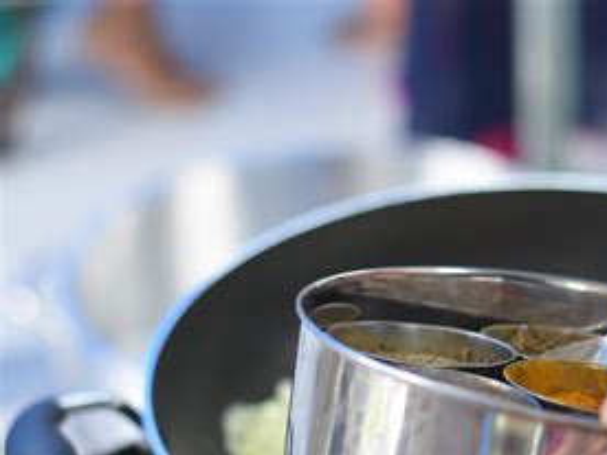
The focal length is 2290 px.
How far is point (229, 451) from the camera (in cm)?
96.7
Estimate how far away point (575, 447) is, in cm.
63.1
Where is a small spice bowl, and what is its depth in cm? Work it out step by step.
Pixel: (423, 343)
Opposite edges: (326, 330), (515, 357)
Apparent span = sqrt((515 - 326)^2 + (357 - 330)^2) = 191 px
True span: about 6.1 cm
Distance = focal length * true span / apparent span = 2290 * 6.1 / 191 = 73.1 cm
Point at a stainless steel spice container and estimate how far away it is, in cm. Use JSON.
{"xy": [498, 445], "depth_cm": 64.4}
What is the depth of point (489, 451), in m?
0.646
